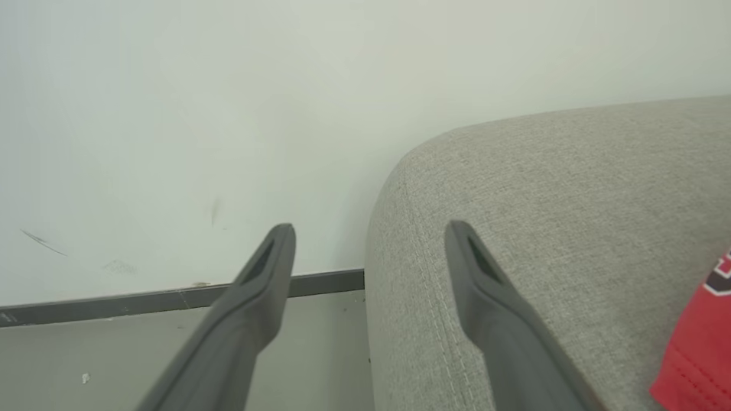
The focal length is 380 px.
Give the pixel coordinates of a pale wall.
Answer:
(166, 100)

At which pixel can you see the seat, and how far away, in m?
(549, 238), 0.184 m

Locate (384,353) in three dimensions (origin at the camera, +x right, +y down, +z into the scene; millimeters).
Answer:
(12, 90, 227)

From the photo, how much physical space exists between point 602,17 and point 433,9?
167 mm

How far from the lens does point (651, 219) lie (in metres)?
0.180

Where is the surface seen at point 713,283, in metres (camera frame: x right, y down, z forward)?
(0.115, 0.026, 0.124)

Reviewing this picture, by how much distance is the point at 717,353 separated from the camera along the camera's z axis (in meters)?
0.111

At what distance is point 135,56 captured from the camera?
361 millimetres

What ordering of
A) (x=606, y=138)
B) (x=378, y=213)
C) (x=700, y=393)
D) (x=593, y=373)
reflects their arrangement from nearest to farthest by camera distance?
(x=700, y=393) → (x=593, y=373) → (x=606, y=138) → (x=378, y=213)

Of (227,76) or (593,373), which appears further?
(227,76)

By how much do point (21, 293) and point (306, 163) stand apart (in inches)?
20.29

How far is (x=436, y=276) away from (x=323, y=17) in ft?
0.897

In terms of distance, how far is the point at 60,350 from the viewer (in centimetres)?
54.3

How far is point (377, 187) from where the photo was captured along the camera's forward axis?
18.89 inches

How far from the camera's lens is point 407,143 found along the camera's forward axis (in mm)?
443

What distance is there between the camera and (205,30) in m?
0.352

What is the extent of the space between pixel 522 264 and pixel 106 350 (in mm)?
619

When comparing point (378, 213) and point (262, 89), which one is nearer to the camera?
point (378, 213)

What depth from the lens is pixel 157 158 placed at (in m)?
0.429
